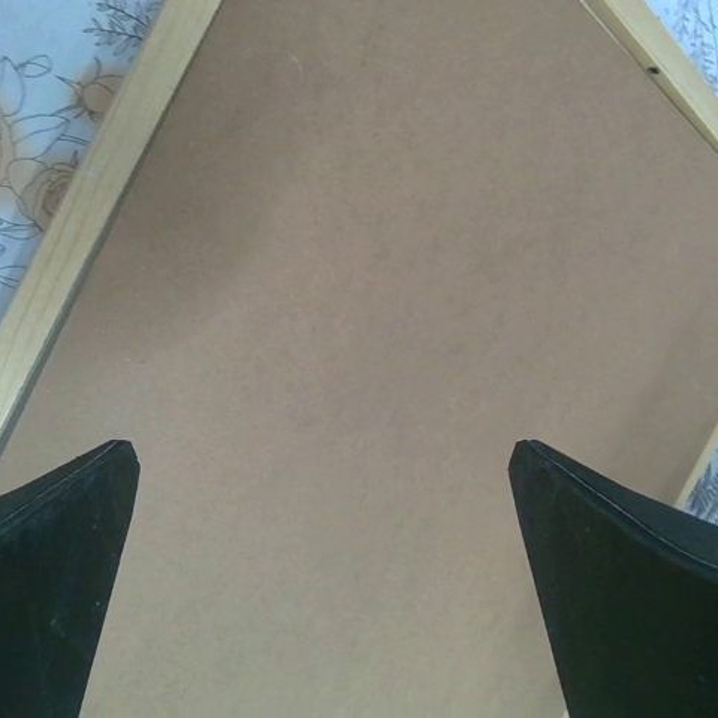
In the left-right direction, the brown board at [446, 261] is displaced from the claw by 5.3 centimetres to the right.
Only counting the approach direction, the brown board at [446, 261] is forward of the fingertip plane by 14.9 centimetres.
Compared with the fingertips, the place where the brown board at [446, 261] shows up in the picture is higher.
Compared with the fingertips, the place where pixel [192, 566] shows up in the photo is lower.
